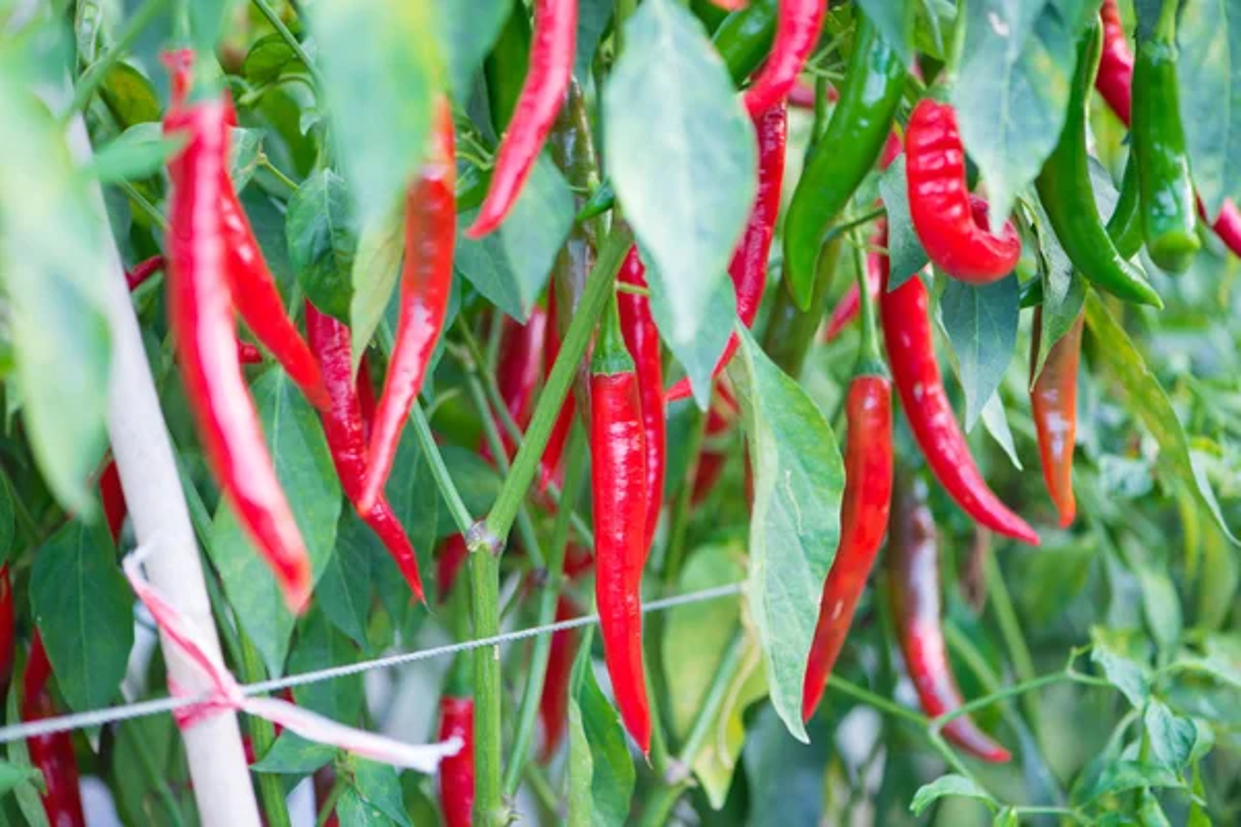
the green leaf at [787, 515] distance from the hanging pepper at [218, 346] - 21 cm
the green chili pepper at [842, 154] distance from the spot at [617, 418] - 11 cm
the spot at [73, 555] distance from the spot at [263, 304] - 19 cm
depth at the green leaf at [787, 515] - 64 cm
